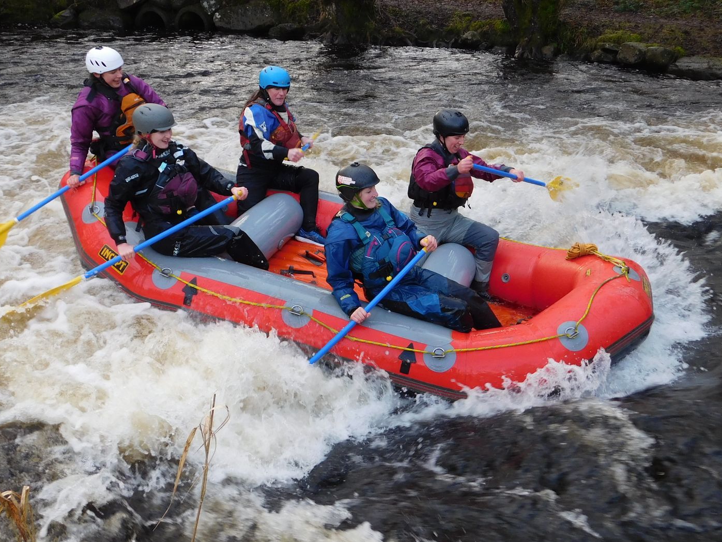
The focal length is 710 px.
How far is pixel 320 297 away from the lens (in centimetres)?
472

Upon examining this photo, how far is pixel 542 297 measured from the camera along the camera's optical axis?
16.9 feet

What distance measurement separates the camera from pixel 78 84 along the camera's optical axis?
1134 cm

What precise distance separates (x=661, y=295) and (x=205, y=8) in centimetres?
1313

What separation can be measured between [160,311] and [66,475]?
1508 millimetres

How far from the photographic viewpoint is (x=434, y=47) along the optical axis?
48.4 feet

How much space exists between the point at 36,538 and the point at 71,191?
321 centimetres

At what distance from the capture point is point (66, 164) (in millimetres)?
8559

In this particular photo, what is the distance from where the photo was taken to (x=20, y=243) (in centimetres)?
669

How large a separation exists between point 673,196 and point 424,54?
7994 millimetres

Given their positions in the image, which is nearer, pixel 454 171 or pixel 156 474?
pixel 156 474

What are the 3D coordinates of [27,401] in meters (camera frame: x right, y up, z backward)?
(-2.05, -0.80, -4.40)

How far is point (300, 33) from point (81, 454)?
1293 cm

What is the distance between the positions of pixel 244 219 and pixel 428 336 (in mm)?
1840

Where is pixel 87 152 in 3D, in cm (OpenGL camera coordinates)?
(-228, 99, -586)

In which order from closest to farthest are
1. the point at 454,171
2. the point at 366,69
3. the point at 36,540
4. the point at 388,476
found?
the point at 36,540, the point at 388,476, the point at 454,171, the point at 366,69

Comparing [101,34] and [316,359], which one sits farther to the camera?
[101,34]

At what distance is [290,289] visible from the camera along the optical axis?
481 centimetres

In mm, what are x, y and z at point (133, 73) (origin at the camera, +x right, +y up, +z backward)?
(-3914, 3397, -12003)

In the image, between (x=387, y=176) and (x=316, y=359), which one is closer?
(x=316, y=359)

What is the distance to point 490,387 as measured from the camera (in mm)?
4316

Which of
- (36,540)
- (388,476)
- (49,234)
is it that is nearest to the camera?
(36,540)

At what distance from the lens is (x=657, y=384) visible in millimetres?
4479
